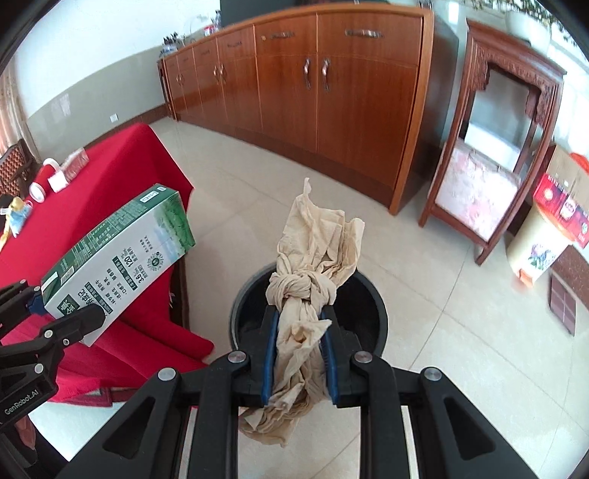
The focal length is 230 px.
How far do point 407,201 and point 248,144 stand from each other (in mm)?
973

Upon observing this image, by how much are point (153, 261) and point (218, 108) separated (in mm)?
1535

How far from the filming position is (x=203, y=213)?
35.05 inches

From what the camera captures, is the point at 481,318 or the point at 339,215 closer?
the point at 339,215

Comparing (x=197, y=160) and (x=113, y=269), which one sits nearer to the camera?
(x=113, y=269)

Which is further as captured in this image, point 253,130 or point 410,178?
point 253,130

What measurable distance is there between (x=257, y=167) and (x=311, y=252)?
3.500 ft

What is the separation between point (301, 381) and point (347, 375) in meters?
0.03

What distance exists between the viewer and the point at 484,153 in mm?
584

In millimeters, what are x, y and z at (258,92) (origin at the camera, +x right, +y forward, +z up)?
(-180, 987, 736)

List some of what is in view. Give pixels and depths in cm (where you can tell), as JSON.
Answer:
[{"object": "red cup", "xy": [44, 181]}, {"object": "crumpled beige paper wad", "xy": [314, 279], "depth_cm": 11.7}, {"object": "open bin", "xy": [374, 313], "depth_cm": 34.7}]

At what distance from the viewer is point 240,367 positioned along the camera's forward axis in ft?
0.23

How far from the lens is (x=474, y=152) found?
0.56 meters

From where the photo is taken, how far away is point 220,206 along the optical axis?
0.92 m

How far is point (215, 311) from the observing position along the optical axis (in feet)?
1.96

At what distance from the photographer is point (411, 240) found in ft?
2.48

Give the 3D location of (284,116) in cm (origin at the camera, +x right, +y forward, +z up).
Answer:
(-4.6, 97.2, 57.3)

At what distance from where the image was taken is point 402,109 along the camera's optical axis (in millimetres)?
582
